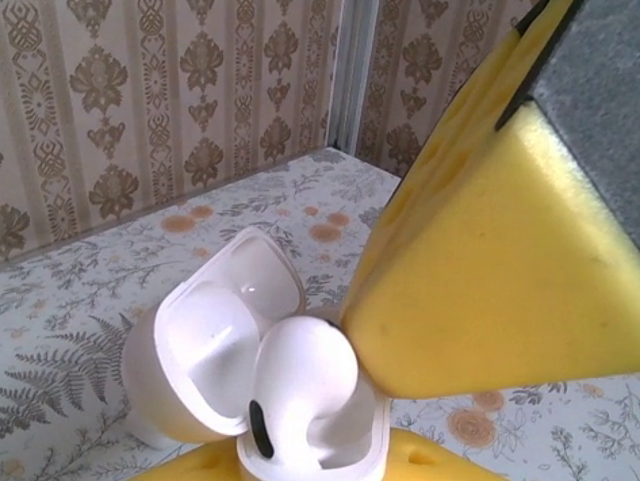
To get to the lid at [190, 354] in this view, which way must the earbud slide, left or right?
Left.

Does the earbud measure less than 0.029 m in width? (yes/no)
Yes.

